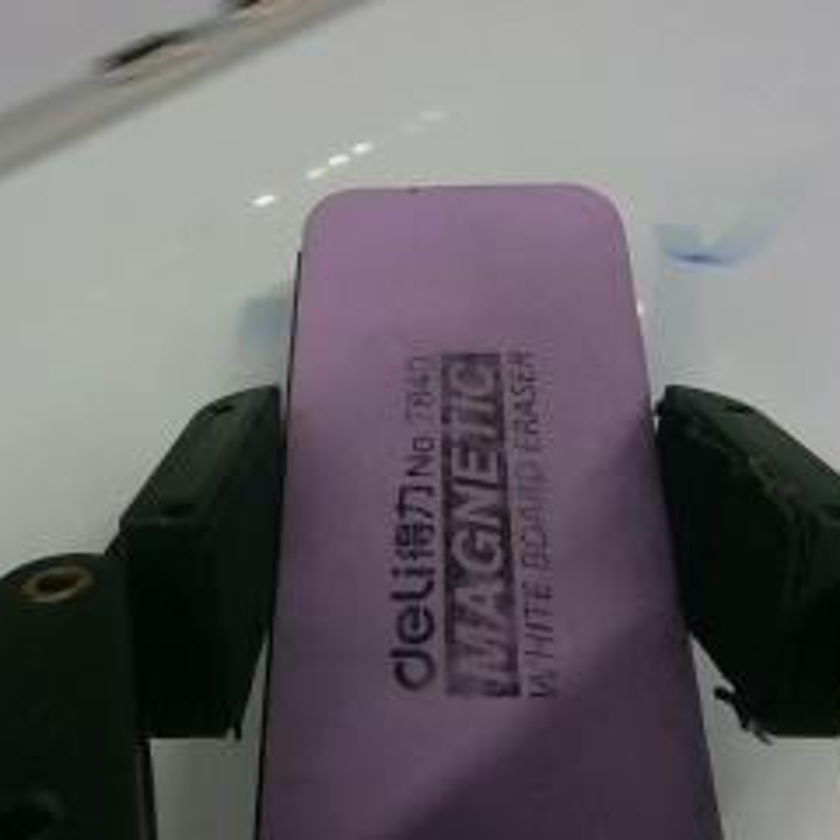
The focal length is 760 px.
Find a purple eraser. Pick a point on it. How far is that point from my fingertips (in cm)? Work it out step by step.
Where the fingertips would meet: pixel (463, 471), depth ≈ 11.4 cm
Purple eraser: pixel (484, 712), depth ≈ 7.7 cm
Forward = object depth - fingertip depth = 7.7 - 11.4 = -3.7 cm
Right of the fingertips ≈ -0.1 cm
Down from the fingertips ≈ 2.2 cm
Distance = sqrt(forward^2 + right^2 + down^2) = sqrt((-3.7)^2 + (-0.1)^2 + 2.2^2) = 4.3 cm
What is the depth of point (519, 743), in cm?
7.6
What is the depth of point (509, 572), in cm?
8.3
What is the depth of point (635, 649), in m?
0.080
